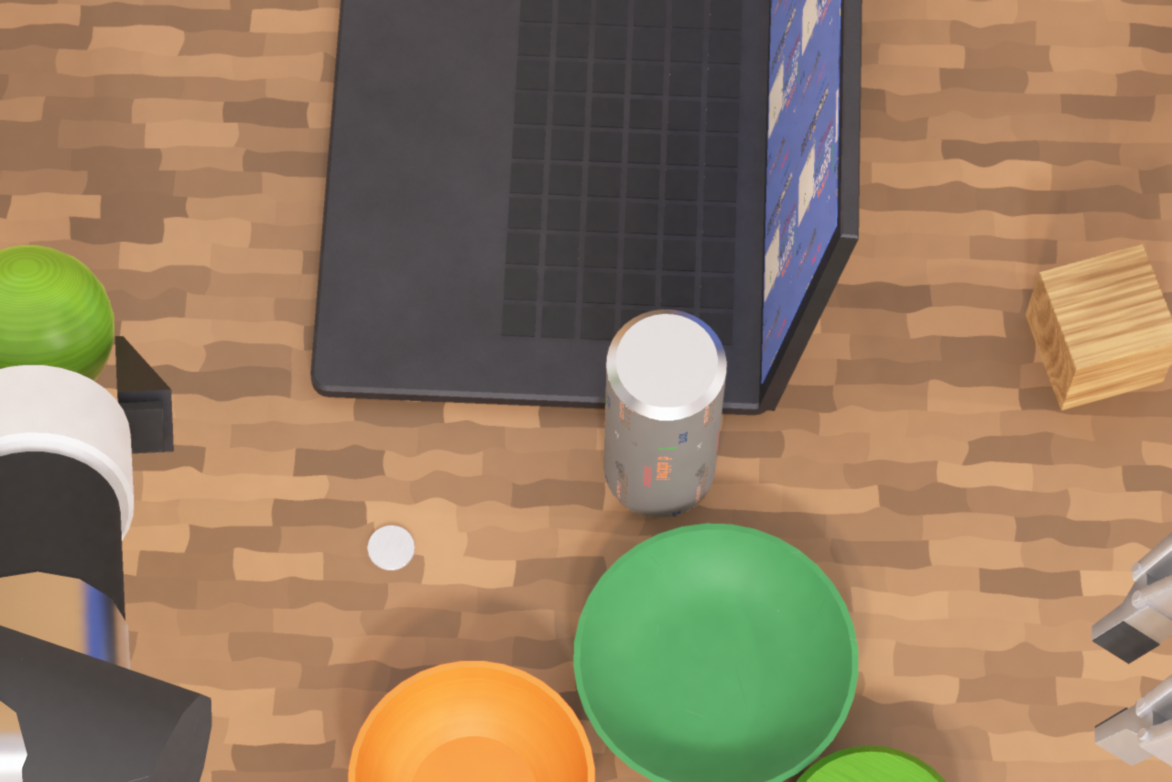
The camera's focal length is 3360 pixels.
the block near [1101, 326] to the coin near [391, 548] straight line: 0.3 meters.
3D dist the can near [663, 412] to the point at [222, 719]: 0.3 meters.
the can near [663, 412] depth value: 1.5 meters.
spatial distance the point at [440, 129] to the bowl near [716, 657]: 0.3 meters.
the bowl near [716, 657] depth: 1.6 meters.
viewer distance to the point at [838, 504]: 1.6 meters.
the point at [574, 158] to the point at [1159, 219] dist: 0.3 meters.
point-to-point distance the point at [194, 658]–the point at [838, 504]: 0.3 meters.
